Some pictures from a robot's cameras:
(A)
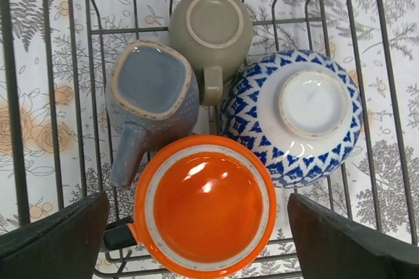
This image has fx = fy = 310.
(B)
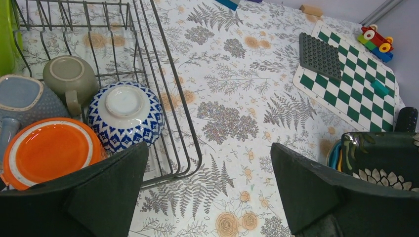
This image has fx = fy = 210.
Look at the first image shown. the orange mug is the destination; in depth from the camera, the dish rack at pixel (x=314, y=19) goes closer
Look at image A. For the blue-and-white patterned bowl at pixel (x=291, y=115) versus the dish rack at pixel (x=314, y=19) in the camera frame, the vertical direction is down.
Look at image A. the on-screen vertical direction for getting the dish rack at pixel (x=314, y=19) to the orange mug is down
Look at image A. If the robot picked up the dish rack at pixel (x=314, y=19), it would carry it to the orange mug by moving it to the left in the frame.
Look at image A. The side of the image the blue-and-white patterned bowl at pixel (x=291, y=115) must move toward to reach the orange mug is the left.
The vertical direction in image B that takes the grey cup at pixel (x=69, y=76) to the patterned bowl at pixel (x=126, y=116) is down.
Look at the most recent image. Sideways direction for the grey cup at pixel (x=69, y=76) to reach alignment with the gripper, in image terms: right.
